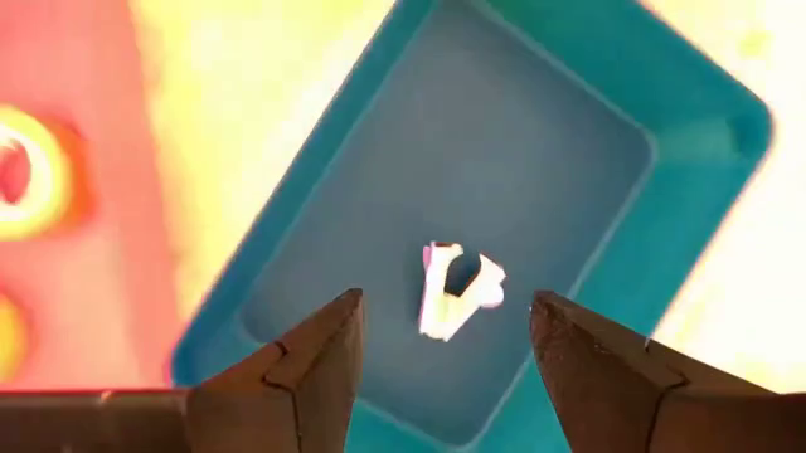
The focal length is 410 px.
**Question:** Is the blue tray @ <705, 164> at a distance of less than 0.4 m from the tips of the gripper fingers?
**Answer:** Yes

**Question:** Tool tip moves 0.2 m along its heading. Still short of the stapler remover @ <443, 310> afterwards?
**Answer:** No

